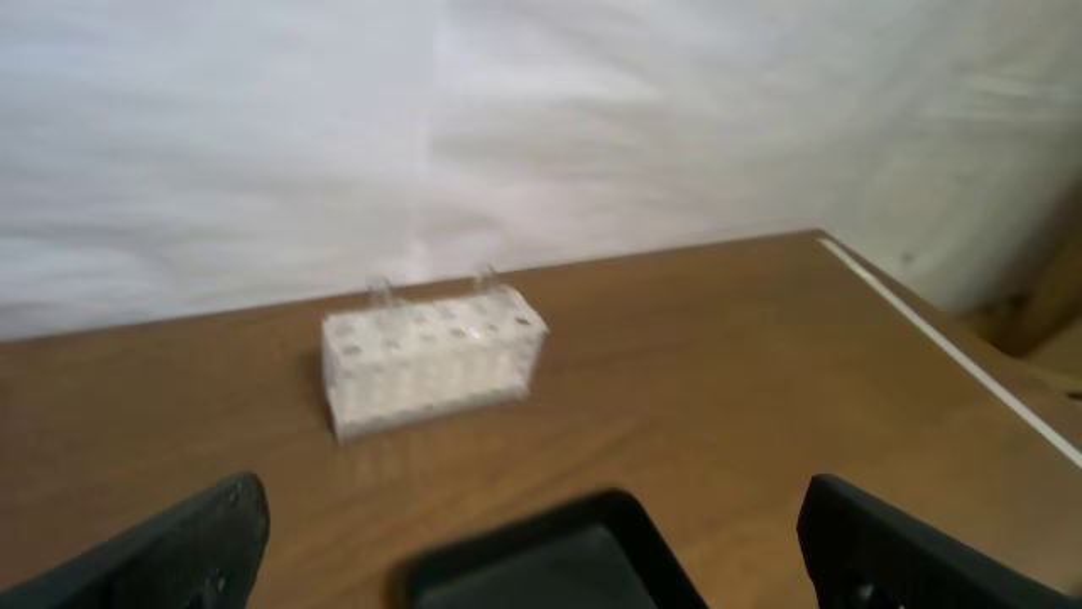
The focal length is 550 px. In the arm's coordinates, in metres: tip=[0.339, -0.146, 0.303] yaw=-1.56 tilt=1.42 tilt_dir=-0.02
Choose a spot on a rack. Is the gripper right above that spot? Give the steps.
Rack: at (433, 359)
Going straight down, the gripper lands: below the picture
Error right in the picture ≈ -0.054 m
Error up in the picture ≈ 0.280 m
Picture right, in the arm's axes = (cos(yaw), sin(yaw)) = (cos(-1.56), sin(-1.56)) = (0.011, -1.000)
Picture up, in the arm's axes = (-sin(yaw), cos(yaw)) = (1.000, 0.011)
Move = error right × picture right + error up × picture up = -0.054 × (0.011, -1.000) + 0.280 × (1.000, 0.011) = (0.279, 0.057) m
Goal = tip + move = (0.339, -0.146) + (0.279, 0.057) = (0.618, -0.089) m
Length of the move = √(0.279² + 0.057²) = 0.285 m
Lined up (within 0.02 m)? 0.285 ≥ 0.02, so no
